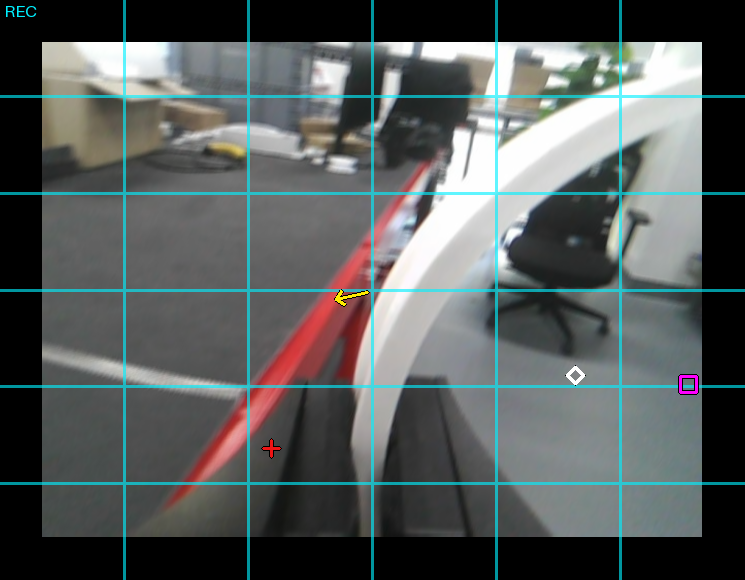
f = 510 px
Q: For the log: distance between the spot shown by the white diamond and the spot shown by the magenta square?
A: 47.5 centimeters.
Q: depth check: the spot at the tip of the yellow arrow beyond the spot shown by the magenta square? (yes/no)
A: No.
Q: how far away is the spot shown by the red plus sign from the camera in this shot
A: 8.7 centimeters.
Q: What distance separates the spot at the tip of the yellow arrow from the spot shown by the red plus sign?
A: 82.2 centimeters.
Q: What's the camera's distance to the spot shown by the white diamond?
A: 211.7 centimeters.
